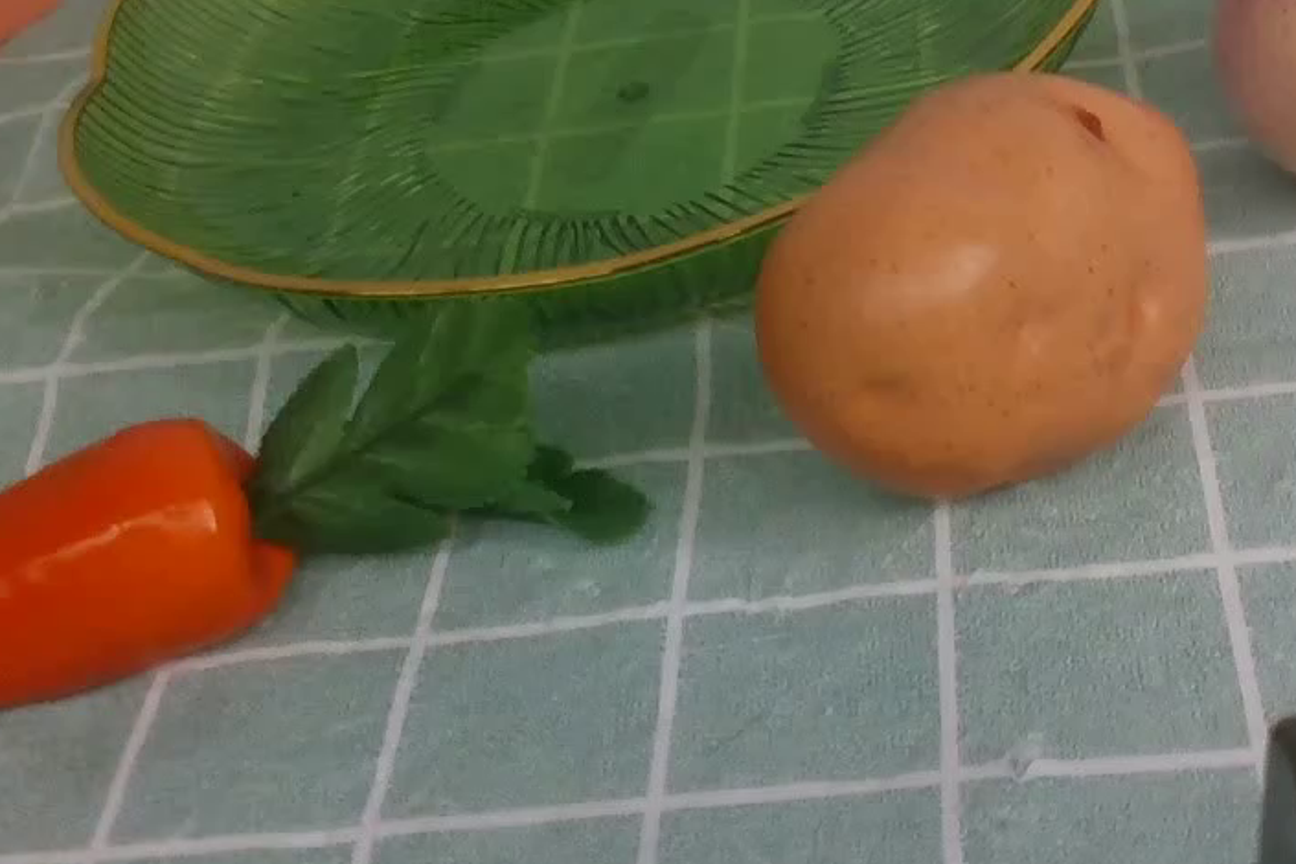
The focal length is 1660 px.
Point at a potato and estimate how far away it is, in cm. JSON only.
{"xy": [977, 278], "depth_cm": 26.1}
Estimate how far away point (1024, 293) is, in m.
0.26
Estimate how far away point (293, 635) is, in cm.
30.7
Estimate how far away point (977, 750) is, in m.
0.27
